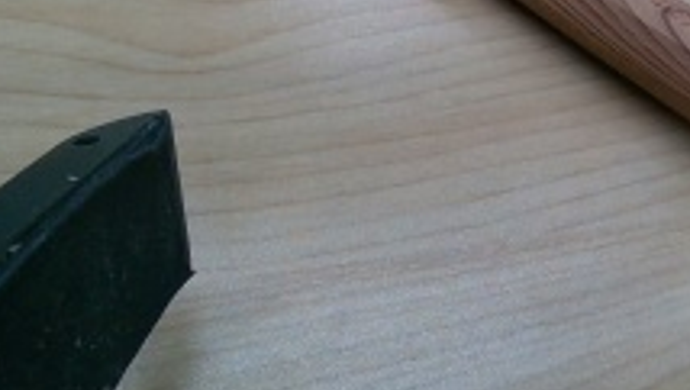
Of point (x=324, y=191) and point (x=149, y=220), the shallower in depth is point (x=149, y=220).
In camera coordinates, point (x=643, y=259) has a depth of 126 millimetres.
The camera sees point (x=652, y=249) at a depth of 127 millimetres.
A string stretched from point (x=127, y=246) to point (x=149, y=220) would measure 4 millimetres.
